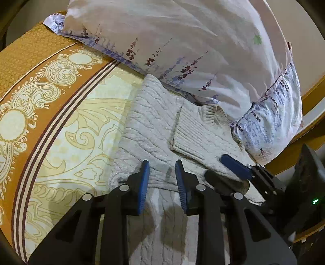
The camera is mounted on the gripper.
The distance from the camera to the bed seen at (x=67, y=114) is 0.104 m.
The depth of the point at (x=130, y=197) is 0.070 m.
Between the point at (x=136, y=32) and the pillow seen at (x=183, y=51), the distance is 0.079 m.
Measured from the camera, the farther of the pillow seen at (x=183, y=51) and the point at (x=204, y=91) is the point at (x=204, y=91).
The point at (x=136, y=32) has a depth from the camera of 0.141 m.
From the camera's viewpoint, the closer of the point at (x=261, y=90) and the point at (x=159, y=161) is the point at (x=159, y=161).
The direct distance between the bed seen at (x=67, y=114) and the point at (x=204, y=91) works out to 0.238 m.
